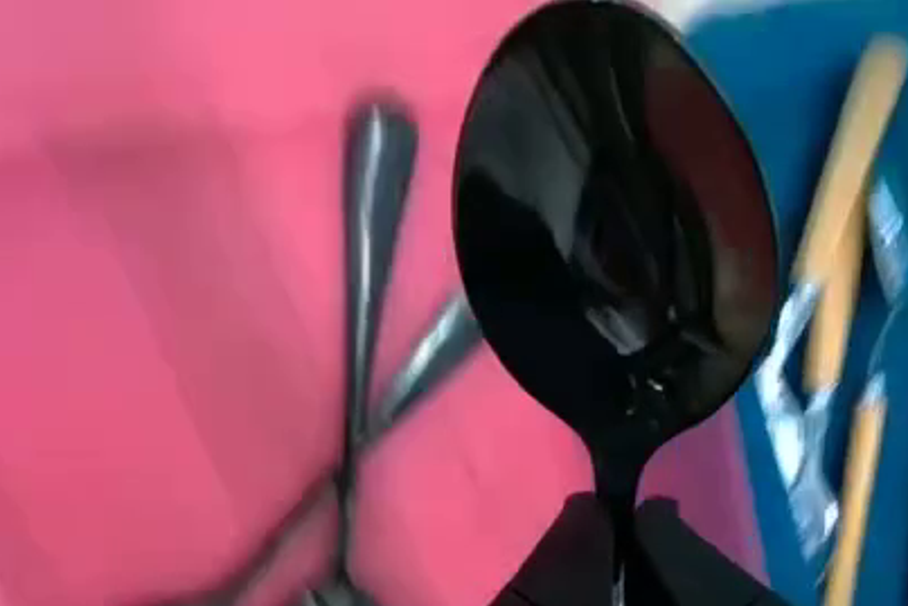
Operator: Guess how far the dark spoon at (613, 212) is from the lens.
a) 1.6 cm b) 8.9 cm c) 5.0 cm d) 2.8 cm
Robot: b
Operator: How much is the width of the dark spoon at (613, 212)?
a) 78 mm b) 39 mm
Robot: b
